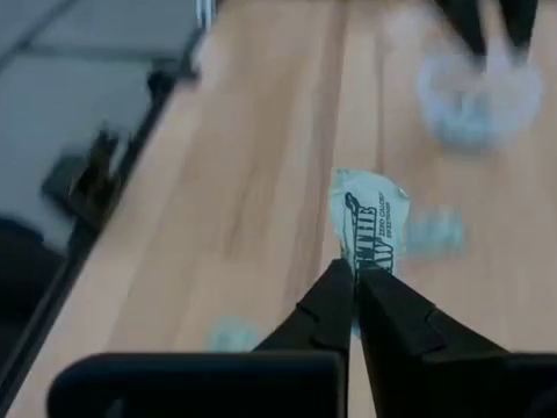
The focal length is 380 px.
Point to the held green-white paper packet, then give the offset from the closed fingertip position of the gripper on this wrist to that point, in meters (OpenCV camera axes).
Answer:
(367, 223), offset (0.005, -0.015, 0.003)

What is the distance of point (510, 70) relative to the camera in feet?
1.084

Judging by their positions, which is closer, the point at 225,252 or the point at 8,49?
the point at 225,252

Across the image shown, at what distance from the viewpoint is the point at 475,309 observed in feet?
0.820

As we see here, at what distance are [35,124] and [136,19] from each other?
95.0cm

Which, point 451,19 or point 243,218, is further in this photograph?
point 243,218

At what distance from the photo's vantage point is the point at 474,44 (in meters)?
0.207

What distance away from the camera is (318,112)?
0.388 metres

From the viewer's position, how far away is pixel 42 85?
6.373 ft

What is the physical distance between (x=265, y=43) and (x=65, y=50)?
6.857ft

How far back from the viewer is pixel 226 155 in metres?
0.364

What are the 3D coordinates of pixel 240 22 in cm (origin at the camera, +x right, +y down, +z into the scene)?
(-5.0, -25.1, 51.1)

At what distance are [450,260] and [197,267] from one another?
194 millimetres

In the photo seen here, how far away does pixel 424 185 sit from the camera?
0.319 metres

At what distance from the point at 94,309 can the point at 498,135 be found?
360 mm

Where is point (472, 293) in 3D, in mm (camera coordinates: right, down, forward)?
(141, 61, 257)

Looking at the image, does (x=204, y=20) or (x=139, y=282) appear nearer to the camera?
(x=139, y=282)

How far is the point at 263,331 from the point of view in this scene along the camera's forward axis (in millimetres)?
259
